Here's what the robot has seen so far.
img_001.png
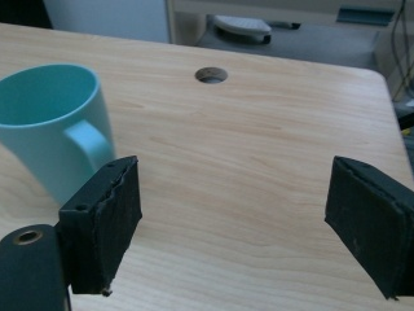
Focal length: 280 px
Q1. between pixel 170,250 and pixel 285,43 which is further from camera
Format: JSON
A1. {"value": "pixel 285,43"}

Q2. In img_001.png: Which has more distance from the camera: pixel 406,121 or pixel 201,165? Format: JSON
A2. {"value": "pixel 406,121"}

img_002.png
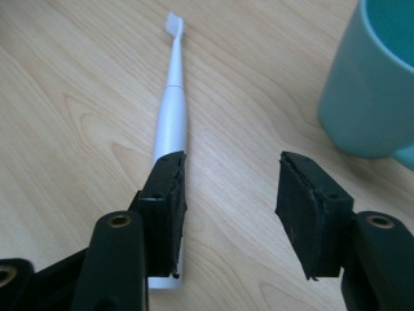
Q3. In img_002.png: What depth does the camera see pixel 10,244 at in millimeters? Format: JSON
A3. {"value_mm": 204}

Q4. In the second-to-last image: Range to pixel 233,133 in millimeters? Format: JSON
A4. {"value_mm": 327}

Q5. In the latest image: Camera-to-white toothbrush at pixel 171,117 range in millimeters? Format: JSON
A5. {"value_mm": 212}

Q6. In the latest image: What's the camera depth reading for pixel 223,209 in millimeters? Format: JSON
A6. {"value_mm": 204}

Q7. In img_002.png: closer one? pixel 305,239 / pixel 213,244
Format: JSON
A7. {"value": "pixel 305,239"}

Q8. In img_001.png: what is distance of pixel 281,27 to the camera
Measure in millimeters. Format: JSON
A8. {"value_mm": 1963}

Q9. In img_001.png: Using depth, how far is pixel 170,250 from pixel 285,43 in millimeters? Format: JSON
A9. {"value_mm": 1834}

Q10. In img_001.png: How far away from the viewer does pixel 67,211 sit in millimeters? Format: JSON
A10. {"value_mm": 63}

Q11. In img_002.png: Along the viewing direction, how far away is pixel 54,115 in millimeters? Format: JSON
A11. {"value_mm": 244}

